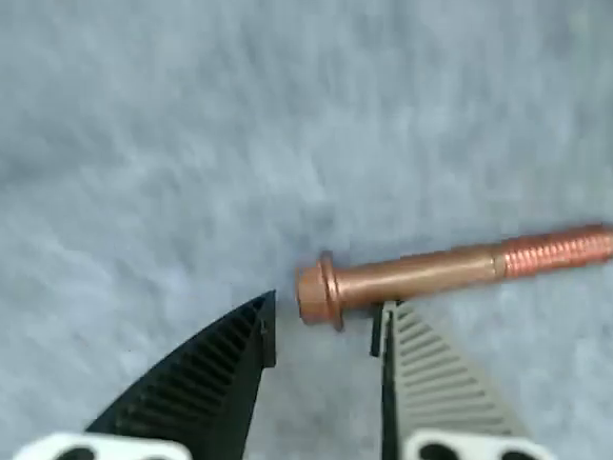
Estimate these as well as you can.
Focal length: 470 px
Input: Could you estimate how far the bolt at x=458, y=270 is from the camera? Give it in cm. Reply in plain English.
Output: Close to 11.5 cm.
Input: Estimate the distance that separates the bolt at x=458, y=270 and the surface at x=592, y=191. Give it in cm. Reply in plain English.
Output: Straight line: 3.5 cm.
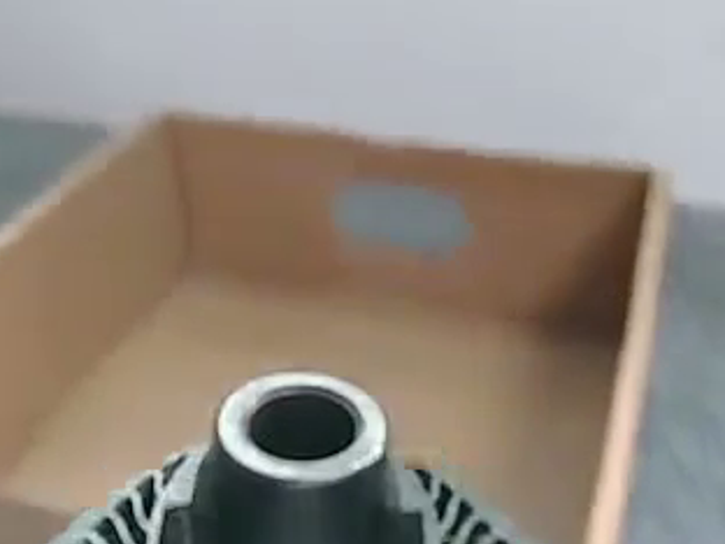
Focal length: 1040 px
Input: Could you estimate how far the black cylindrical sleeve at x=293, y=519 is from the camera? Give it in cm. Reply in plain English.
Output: Close to 10.9 cm.
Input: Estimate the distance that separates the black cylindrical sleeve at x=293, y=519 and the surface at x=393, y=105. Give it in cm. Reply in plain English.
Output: Straight line: 41.6 cm.
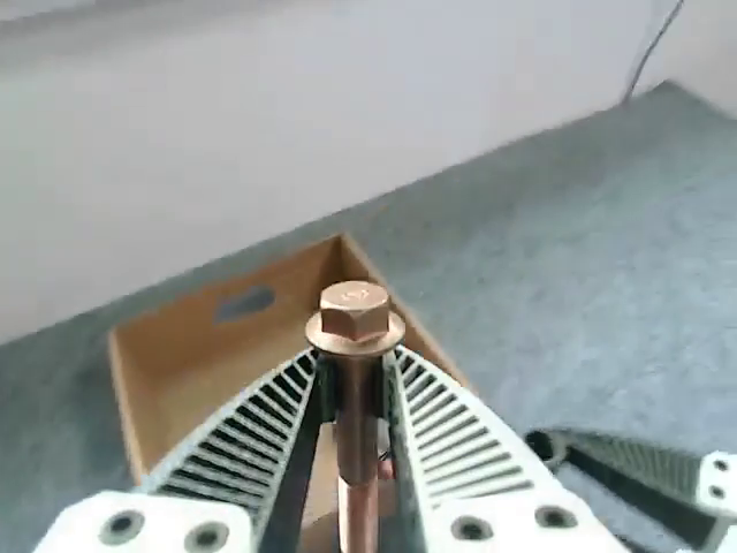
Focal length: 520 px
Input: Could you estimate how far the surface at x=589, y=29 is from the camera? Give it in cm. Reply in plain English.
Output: Close to 66.6 cm.
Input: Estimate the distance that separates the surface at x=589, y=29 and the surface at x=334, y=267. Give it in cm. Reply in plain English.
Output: Straight line: 47.4 cm.
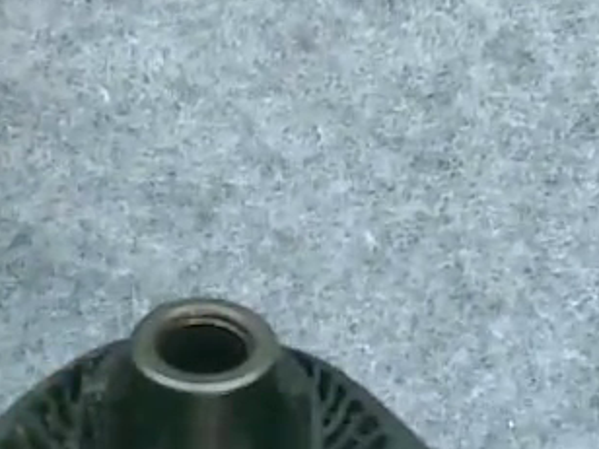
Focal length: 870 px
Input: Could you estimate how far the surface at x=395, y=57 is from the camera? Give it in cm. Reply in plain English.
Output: Close to 18.0 cm.
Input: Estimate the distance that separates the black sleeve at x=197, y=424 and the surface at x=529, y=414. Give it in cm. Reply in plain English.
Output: Straight line: 8.2 cm.
